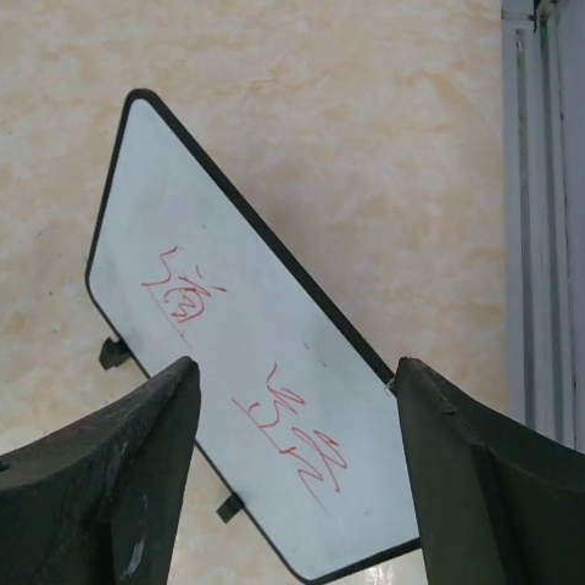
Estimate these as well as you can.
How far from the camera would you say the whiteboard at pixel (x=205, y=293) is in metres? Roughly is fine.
0.33 m
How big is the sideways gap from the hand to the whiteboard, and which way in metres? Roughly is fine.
0.06 m left
